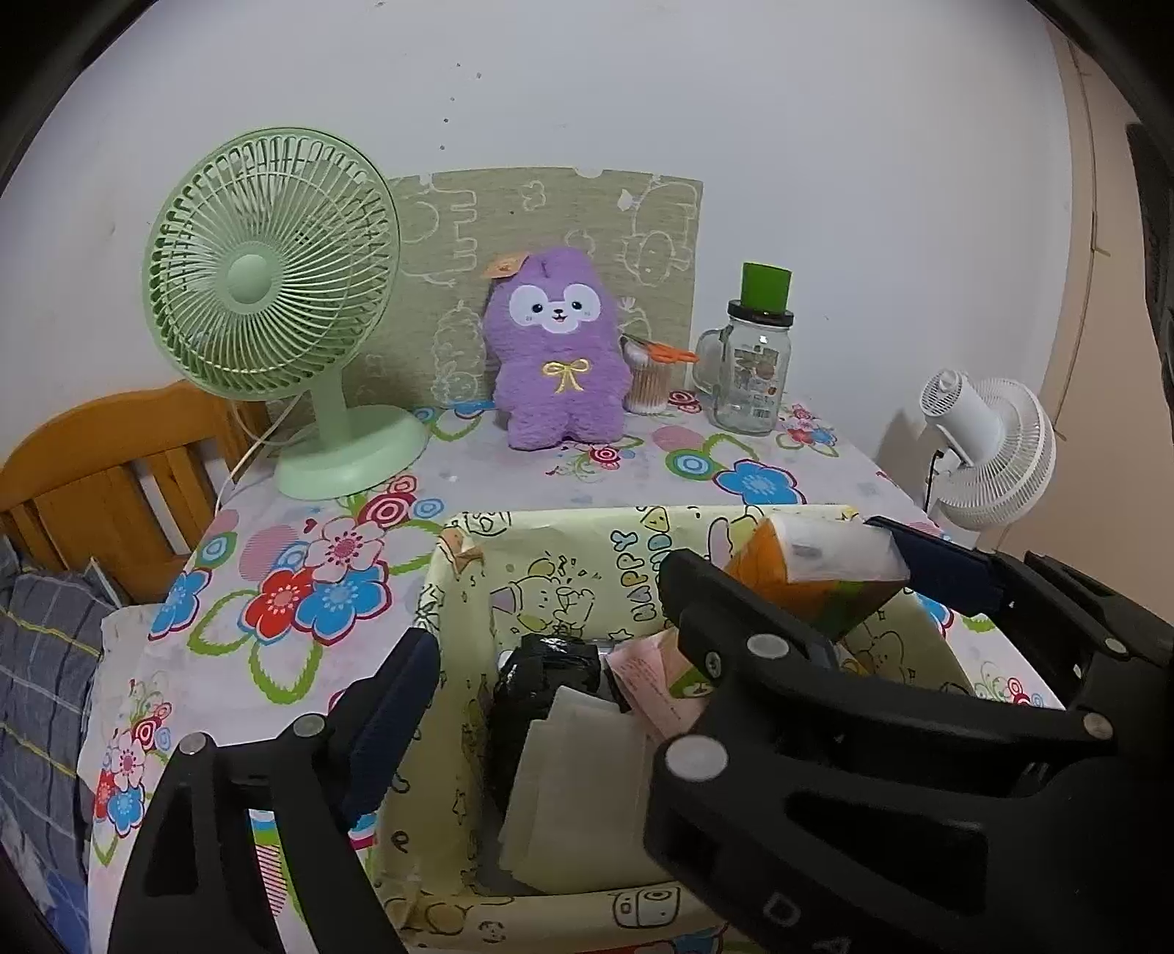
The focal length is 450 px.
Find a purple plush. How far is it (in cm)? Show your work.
Position in the image: (564, 379)
Edge pixels: (498, 358), (617, 340)
Size in pixels = √((617 − 498)² + (358 − 340)²) = 120 px
Real size ≈ 11.9 cm
Depth = focal length × real size ÷ size in pixels = 450 × 11.9 ÷ 120 = 44.6 cm
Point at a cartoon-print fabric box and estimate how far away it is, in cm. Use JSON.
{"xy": [503, 577], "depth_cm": 19.2}
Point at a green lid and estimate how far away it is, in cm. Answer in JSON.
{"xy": [764, 282], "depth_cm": 38.7}
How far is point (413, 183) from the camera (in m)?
0.362
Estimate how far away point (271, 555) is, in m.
0.296
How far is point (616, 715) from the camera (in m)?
0.142
